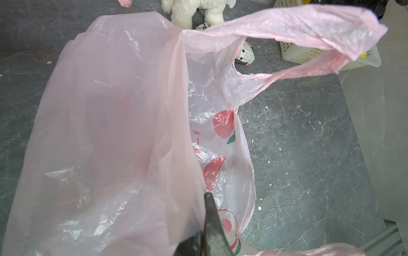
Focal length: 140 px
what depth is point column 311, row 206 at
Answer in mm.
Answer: 362 mm
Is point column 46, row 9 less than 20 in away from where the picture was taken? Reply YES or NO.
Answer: YES
